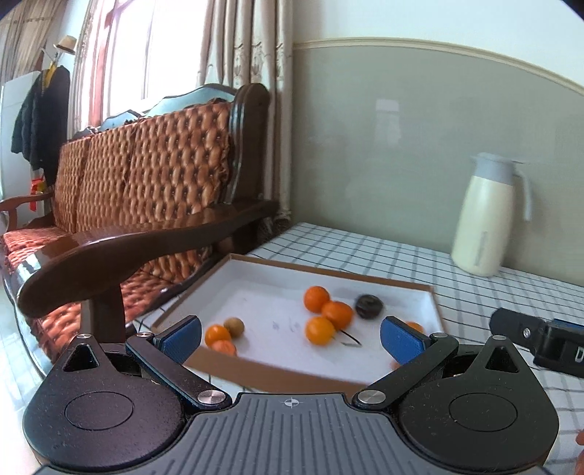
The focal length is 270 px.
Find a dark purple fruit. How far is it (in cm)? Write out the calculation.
Location: (368, 306)
Opposite edges: (363, 318), (374, 295)
Apparent size = √((374 − 363)² + (318 − 295)²) = 25 px
Real size ≈ 3.6 cm
Depth = focal length × real size / apparent size = 270 × 3.6 / 25 = 38.9 cm
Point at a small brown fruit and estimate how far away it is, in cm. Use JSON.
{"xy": [234, 325], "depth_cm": 32.8}
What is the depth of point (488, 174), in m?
0.458
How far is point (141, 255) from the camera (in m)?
0.390
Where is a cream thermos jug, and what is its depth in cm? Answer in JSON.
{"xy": [481, 238], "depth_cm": 49.0}
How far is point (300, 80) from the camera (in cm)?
69.6
